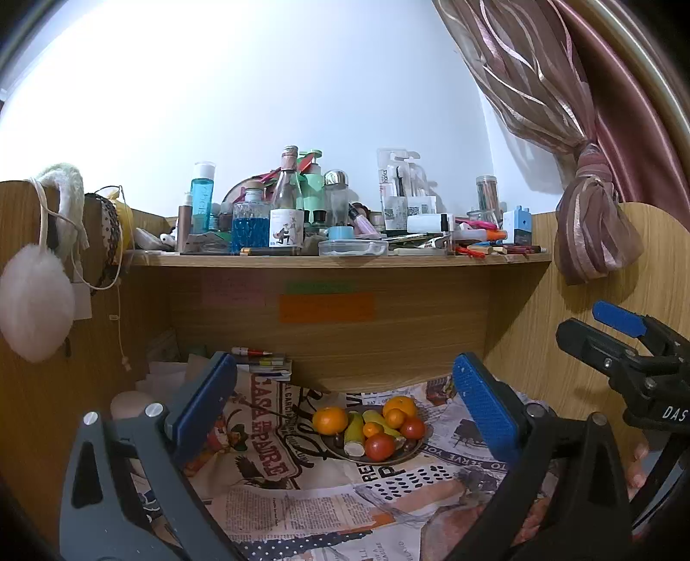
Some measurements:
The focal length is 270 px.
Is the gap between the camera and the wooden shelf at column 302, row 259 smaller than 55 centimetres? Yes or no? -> Yes.
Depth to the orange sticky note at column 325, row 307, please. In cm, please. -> The orange sticky note at column 325, row 307 lies at roughly 55.6 centimetres from the camera.
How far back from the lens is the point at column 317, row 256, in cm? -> The point at column 317, row 256 has a depth from the camera of 33.5 centimetres.
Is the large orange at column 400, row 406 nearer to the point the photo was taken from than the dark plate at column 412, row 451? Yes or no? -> No.
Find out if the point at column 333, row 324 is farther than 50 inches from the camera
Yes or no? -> No.
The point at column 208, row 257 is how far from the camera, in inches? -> In camera coordinates, the point at column 208, row 257 has a depth of 12.3 inches.
